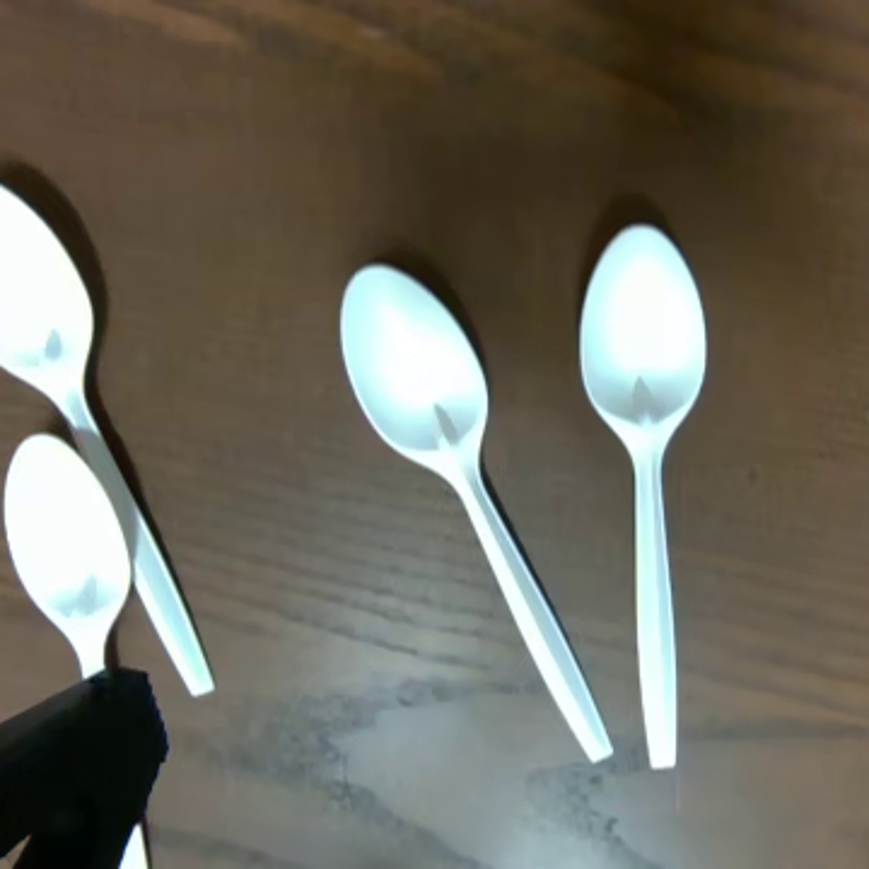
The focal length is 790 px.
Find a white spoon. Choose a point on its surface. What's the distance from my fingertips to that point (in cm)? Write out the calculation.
Where the fingertips would meet: at (508, 713), depth ≈ 9.5 cm
White spoon: at (61, 520), depth ≈ 23.6 cm
Forward = object depth - fingertip depth = 23.6 - 9.5 = 14.1 cm
Right of the fingertips ≈ -13.7 cm
Down from the fingertips ≈ -0.8 cm
Distance = √(forward² + right² + down²) = √(14.1² + (-13.7)² + (-0.8)²) = 19.7 cm
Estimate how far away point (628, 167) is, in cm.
24.0
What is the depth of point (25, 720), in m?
0.076
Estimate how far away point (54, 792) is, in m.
0.076
